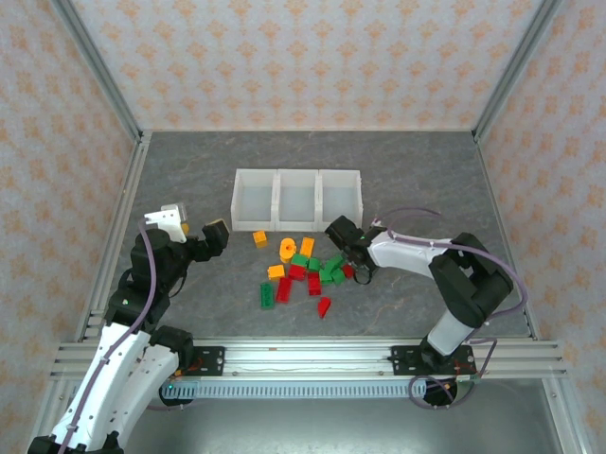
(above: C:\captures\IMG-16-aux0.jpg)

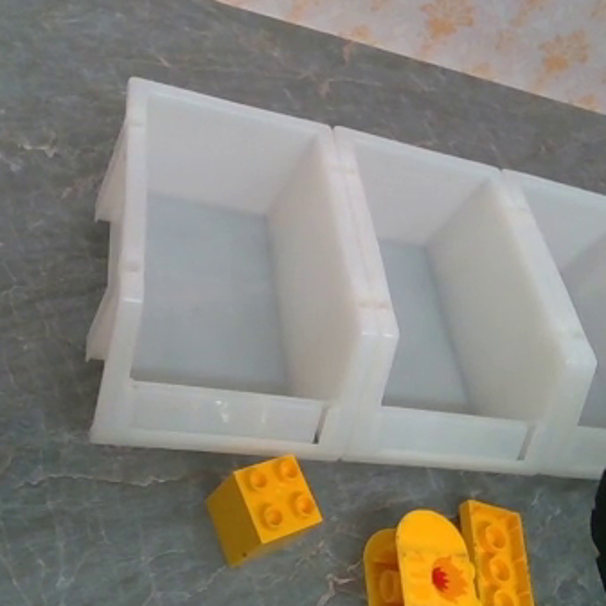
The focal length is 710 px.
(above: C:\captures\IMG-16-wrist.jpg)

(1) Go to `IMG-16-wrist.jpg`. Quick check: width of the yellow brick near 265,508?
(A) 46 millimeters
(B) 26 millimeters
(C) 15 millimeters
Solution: A
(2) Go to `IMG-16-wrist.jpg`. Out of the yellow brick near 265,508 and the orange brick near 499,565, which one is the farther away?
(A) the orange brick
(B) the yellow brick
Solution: A
